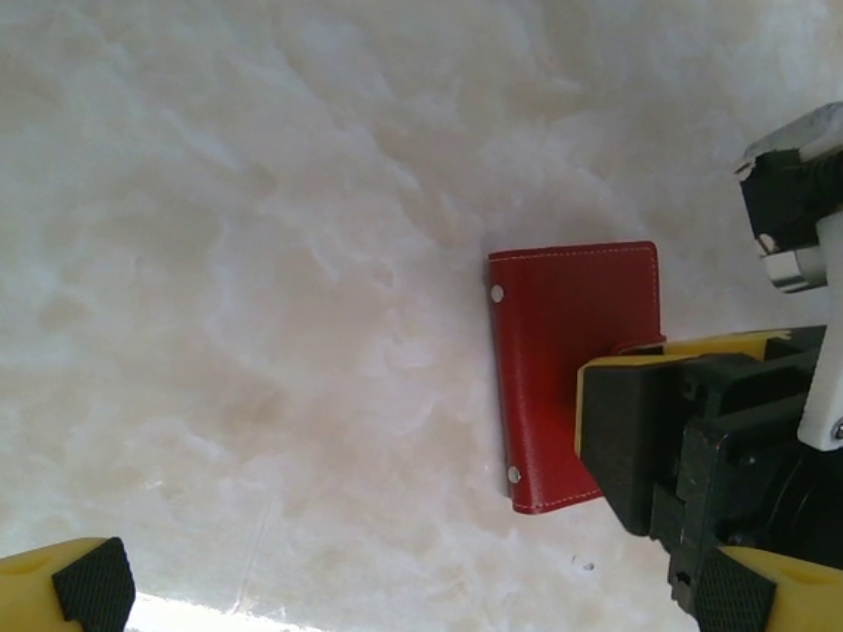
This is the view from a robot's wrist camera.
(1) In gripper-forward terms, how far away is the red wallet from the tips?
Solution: 14.8 cm
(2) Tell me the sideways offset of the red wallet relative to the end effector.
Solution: 6.3 cm to the right
